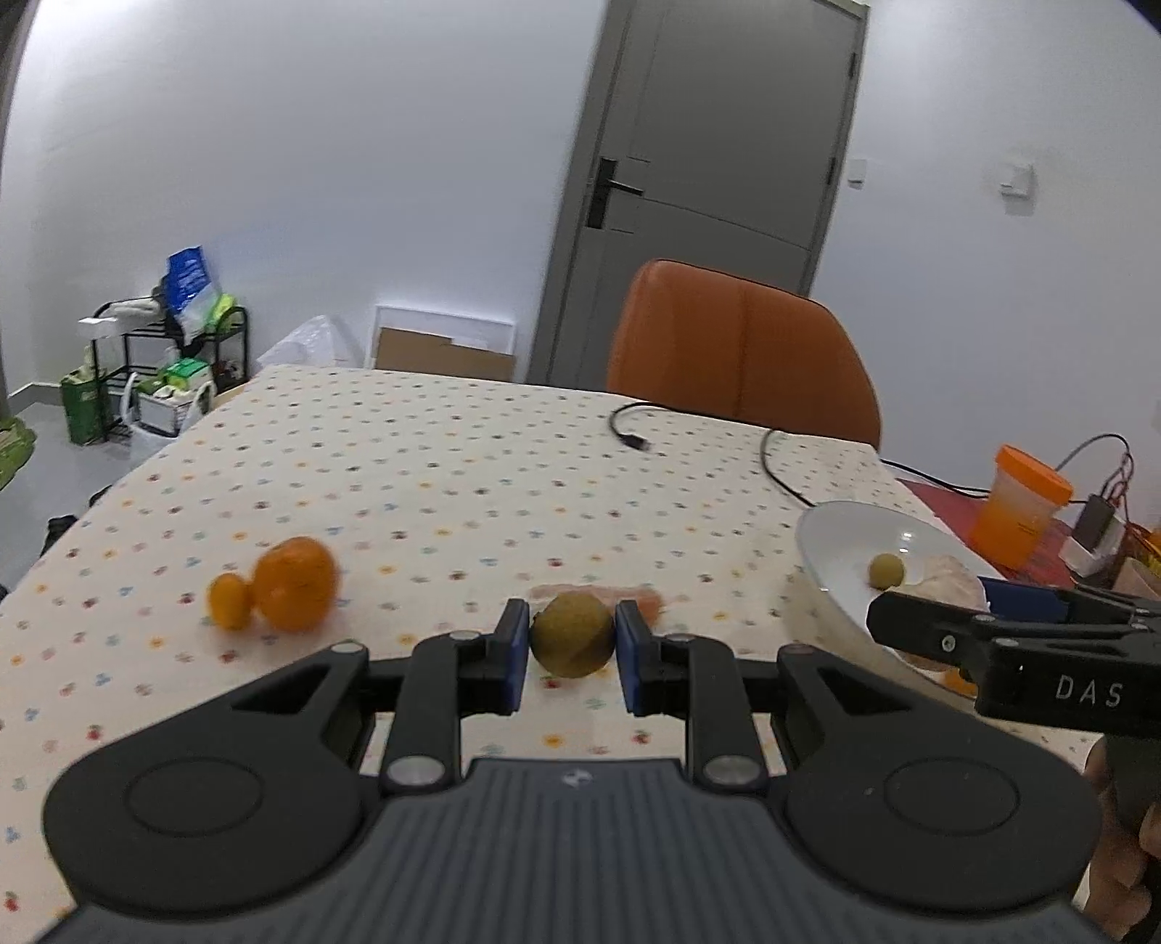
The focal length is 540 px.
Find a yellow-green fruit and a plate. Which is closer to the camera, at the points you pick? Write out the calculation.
Yellow-green fruit: at (574, 627), depth ≈ 13.6 cm
Plate: at (840, 536), depth ≈ 34.8 cm
Comparison: 13.6 < 34.8
Closer: yellow-green fruit
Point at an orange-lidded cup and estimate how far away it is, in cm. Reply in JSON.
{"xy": [1030, 493], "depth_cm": 39.6}
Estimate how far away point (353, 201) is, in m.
1.42
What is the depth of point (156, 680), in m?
0.16
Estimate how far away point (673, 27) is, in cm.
122.2
